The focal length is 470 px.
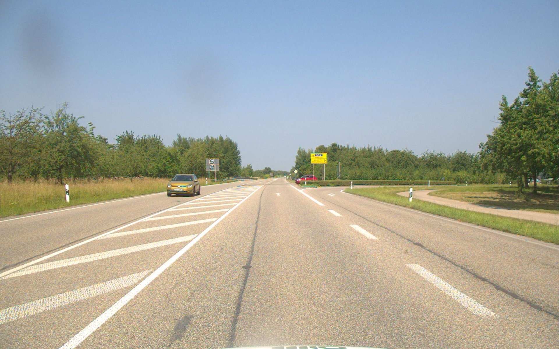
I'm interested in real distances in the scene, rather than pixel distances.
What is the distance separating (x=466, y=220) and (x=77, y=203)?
1709cm

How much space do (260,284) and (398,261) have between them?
9.78 ft

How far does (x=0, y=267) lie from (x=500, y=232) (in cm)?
1147

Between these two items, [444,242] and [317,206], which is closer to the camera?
[444,242]

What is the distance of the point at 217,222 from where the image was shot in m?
14.4

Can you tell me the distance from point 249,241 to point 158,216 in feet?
21.7

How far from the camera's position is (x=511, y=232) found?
41.0 ft

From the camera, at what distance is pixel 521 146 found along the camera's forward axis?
26468 millimetres

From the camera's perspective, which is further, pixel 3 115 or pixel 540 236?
pixel 3 115

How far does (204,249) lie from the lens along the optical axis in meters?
9.34

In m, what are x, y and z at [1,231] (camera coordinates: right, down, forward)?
(-7.22, 1.47, 12.00)

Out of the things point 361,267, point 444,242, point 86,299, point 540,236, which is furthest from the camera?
point 540,236

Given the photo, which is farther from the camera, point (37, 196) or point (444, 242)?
point (37, 196)

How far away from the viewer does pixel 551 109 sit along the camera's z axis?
1032 inches

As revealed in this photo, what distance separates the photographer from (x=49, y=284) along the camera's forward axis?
250 inches

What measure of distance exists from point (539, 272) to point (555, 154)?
2169cm

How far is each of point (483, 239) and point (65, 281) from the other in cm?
915

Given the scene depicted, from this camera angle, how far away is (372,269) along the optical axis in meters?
7.60

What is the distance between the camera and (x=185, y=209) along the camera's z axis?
1944 cm

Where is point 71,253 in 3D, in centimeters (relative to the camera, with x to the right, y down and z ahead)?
(-398, 145, 878)

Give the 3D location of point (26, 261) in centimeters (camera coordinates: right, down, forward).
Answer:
(-443, 148, 809)

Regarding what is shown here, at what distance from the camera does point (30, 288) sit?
6176mm

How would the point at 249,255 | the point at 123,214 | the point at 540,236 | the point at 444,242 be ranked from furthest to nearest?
1. the point at 123,214
2. the point at 540,236
3. the point at 444,242
4. the point at 249,255
